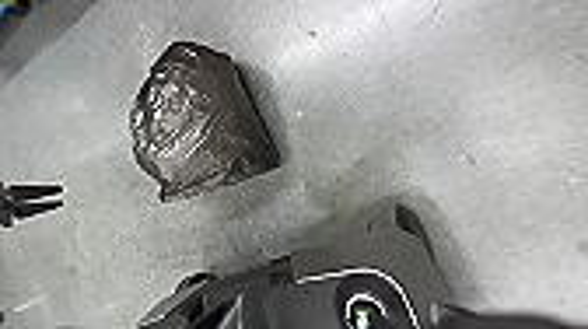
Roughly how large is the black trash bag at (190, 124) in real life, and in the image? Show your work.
True span ~ 27.8 cm
Edges: (159, 62), (220, 184)
Apparent span = sqrt((220 - 159)**2 + (184 - 62)**2) = 136 px
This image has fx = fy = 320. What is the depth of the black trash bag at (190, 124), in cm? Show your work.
Distance = focal length * true span / apparent span = 320 * 27.8 / 136 = 65.4 cm
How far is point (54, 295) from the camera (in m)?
1.39
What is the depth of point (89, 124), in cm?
111.2
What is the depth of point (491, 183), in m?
0.58
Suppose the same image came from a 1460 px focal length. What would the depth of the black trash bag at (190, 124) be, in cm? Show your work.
Distance = focal length * true span / apparent span = 1460 * 27.8 / 136 = 298.4 cm
